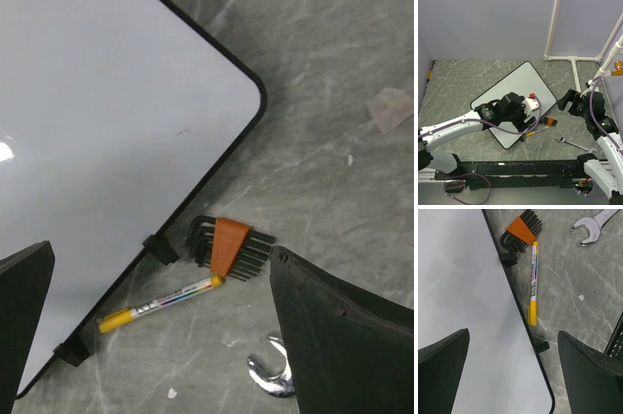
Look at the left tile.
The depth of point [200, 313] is fourteen inches.
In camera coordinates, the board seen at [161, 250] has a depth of thirteen inches.
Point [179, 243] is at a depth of fourteen inches.
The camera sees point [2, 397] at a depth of four inches.
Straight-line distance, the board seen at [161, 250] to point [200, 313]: three inches.
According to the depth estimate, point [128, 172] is thirteen inches from the camera.
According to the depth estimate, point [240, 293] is thirteen inches from the camera.
